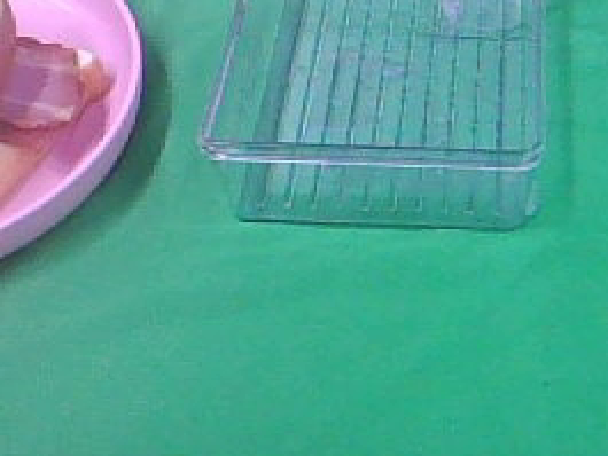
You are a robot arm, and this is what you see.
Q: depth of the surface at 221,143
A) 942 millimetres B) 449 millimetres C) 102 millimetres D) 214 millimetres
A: B
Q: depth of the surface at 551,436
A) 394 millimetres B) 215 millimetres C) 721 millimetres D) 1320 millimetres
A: A
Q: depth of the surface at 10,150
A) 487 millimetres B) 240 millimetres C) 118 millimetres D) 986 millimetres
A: A
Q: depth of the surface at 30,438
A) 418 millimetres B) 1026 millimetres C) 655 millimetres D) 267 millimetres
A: A
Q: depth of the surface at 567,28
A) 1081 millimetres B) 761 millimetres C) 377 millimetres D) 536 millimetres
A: D
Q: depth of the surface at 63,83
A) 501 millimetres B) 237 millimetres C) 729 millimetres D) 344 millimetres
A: A
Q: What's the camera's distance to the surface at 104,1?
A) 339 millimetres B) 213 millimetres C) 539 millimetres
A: C
